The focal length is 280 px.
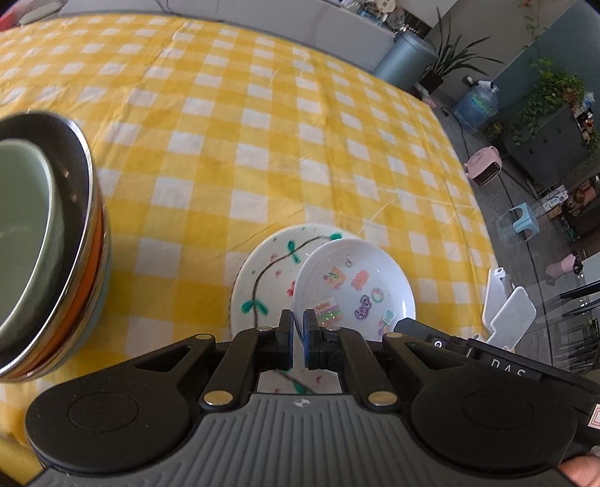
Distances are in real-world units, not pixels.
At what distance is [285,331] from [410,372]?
0.184ft

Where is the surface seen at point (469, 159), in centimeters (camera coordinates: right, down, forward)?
(106.1, -57.4, 145.7)

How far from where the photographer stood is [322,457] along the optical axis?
4.2cm

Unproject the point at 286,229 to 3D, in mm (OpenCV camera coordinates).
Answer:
(-10, -15, 203)

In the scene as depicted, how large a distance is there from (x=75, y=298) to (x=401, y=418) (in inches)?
4.31

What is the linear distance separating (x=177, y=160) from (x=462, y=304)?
0.339 metres

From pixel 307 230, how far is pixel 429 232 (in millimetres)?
183

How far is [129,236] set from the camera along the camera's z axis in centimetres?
17.1

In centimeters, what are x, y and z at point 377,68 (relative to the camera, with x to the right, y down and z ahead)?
(45.3, -107.8, 136.1)

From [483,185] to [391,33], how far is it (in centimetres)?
111.1

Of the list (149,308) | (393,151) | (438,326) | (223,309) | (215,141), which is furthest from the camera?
(393,151)

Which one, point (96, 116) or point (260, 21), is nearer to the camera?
point (96, 116)

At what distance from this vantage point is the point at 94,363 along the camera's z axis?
12.9 centimetres

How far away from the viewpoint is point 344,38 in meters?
1.257

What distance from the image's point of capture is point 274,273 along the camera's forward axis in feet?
0.619

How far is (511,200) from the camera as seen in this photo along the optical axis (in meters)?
1.721

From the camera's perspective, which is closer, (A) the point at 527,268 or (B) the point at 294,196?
(B) the point at 294,196

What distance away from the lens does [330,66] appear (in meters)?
0.401

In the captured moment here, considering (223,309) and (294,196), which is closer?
(223,309)

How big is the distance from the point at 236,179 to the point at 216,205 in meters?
0.033

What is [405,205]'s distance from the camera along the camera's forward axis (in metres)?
0.314

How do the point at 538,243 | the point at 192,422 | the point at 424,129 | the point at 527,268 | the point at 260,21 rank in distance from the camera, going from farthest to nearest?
the point at 538,243 > the point at 527,268 > the point at 260,21 > the point at 424,129 > the point at 192,422

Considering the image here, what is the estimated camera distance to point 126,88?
21.7cm
